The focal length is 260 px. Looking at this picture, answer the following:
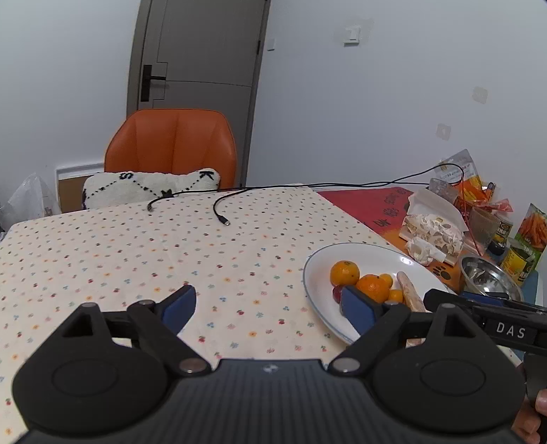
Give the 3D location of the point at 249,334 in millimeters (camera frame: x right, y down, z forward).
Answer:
(-25, 117, 254)

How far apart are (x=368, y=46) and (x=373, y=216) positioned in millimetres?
858

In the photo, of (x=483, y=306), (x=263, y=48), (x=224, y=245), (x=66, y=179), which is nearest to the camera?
(x=483, y=306)

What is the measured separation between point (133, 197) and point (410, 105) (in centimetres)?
104.3

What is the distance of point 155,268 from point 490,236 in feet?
2.271

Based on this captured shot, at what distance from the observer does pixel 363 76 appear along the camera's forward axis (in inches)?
39.09

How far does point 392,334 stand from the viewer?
7.3 centimetres

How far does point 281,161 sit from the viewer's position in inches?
63.11

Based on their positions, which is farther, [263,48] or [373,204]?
[263,48]

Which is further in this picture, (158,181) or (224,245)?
(158,181)

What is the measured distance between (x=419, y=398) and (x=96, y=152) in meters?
1.794

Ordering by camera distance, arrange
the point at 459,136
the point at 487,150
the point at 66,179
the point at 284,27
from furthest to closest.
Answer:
the point at 284,27, the point at 66,179, the point at 459,136, the point at 487,150

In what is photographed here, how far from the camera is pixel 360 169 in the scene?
3.645 ft

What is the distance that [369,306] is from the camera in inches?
4.26

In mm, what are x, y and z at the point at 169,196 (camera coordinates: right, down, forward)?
(-340, -83, 806)

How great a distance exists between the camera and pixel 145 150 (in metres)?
0.842

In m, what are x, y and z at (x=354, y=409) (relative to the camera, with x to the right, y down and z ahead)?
(0.017, 0.039, 0.043)

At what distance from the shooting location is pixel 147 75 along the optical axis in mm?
1295

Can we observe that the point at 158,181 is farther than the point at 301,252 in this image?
Yes

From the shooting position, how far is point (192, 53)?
4.508 ft

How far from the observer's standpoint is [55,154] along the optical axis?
46.03 inches

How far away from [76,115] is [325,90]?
1.460 m

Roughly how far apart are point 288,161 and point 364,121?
59.5cm
